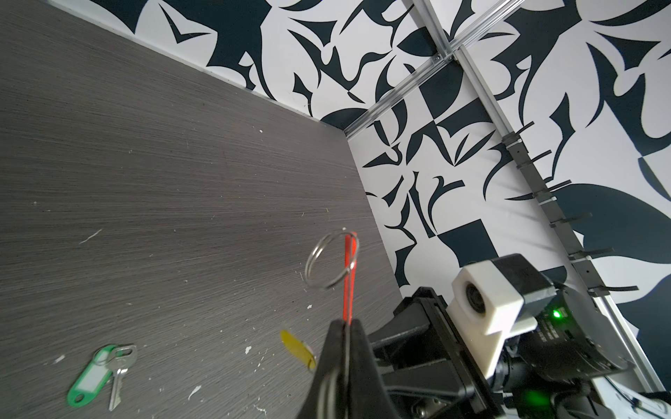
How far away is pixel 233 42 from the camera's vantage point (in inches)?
20.01

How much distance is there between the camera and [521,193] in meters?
0.63

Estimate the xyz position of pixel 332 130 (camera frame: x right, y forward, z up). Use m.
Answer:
(-0.044, 0.855, 0.240)

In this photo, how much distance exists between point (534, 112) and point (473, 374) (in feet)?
2.26

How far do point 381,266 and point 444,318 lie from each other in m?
0.54

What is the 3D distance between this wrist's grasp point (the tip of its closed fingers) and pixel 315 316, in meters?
0.41

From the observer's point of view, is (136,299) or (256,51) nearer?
(136,299)

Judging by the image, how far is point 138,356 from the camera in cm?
26.6

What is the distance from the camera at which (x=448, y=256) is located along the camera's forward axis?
0.73 meters

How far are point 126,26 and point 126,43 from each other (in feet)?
0.16

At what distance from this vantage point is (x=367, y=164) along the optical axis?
917 millimetres

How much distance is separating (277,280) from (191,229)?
0.548 ft

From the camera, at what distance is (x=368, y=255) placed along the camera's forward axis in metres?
0.70

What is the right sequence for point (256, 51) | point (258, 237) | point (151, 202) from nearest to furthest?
1. point (151, 202)
2. point (258, 237)
3. point (256, 51)

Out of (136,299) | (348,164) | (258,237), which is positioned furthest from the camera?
(348,164)

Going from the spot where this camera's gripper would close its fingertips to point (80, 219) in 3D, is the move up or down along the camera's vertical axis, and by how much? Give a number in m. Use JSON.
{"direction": "up", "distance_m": 0.030}

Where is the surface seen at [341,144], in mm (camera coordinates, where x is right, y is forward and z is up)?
(-9, 860, 194)

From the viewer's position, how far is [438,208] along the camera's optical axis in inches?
29.79

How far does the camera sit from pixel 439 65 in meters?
0.76

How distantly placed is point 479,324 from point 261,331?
33.9cm

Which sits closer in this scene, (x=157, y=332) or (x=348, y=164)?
(x=157, y=332)

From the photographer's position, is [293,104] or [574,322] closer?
[574,322]

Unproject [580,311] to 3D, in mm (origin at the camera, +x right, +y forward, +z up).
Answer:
(185, 183, -82)

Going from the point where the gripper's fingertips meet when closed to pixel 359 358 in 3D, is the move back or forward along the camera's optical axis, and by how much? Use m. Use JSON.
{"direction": "back", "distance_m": 0.024}

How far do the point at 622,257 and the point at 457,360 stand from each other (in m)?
0.63

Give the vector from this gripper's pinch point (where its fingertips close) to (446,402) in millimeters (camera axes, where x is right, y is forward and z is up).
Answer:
(69, 63, -76)

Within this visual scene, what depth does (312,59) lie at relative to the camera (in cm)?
61.6
